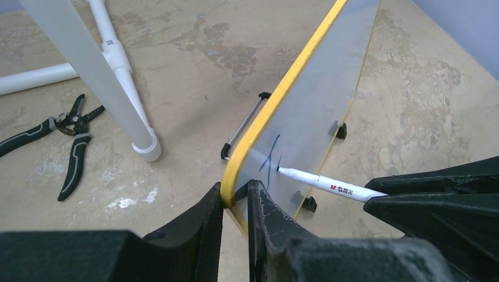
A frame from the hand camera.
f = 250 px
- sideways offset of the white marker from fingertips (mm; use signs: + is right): 58
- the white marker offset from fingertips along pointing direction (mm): 16
